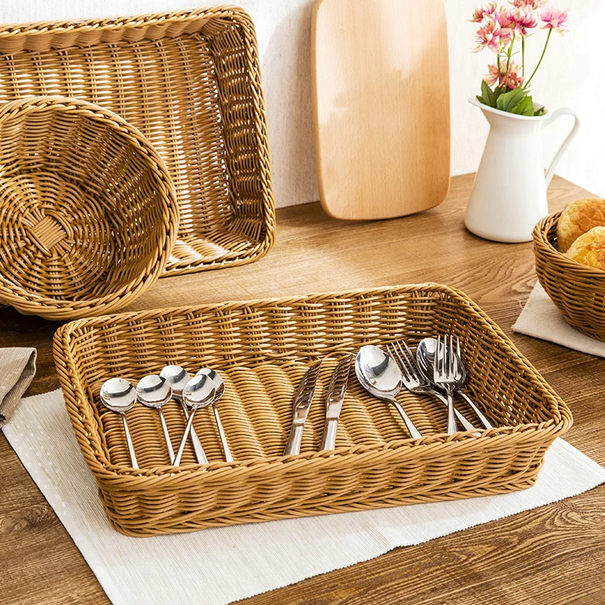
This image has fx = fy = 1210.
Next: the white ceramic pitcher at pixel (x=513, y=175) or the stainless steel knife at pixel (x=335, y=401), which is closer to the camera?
The stainless steel knife
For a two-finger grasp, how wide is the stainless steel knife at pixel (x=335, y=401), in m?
0.02 m
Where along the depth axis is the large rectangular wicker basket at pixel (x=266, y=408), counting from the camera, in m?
1.41 m
